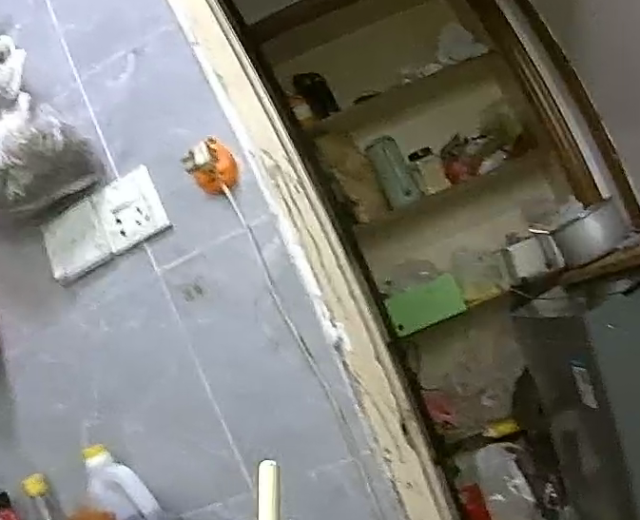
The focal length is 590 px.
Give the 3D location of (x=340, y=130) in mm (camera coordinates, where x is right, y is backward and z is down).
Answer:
(79, -2043, -461)

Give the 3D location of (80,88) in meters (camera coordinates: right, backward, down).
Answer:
(-0.314, -0.731, -0.248)

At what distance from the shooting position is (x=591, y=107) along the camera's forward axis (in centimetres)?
167.1

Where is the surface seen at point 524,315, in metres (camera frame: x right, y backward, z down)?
(0.499, -1.365, 0.116)

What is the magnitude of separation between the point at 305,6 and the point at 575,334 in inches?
59.06

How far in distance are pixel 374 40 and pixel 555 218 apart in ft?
2.988

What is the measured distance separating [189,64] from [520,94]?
1518 millimetres

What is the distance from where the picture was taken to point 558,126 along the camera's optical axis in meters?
1.813

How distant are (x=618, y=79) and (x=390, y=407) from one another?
4.086 ft

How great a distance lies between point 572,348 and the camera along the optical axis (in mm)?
1065

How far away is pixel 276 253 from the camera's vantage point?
2.250 feet

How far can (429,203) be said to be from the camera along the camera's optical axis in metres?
2.017

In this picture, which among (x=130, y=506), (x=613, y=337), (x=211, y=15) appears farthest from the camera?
(x=613, y=337)

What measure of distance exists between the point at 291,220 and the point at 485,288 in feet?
4.326

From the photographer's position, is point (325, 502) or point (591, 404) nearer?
point (325, 502)

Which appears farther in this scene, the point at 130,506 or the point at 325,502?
the point at 325,502

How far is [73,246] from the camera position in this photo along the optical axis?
709 millimetres

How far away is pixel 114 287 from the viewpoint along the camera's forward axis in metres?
0.707

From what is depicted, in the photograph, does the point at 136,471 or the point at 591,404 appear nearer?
the point at 136,471

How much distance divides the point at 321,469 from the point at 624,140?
141.1cm

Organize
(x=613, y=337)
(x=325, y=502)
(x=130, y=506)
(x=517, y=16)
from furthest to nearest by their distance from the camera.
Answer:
1. (x=517, y=16)
2. (x=613, y=337)
3. (x=325, y=502)
4. (x=130, y=506)

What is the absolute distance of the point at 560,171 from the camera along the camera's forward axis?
1880 mm

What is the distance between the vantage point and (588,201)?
70.18 inches
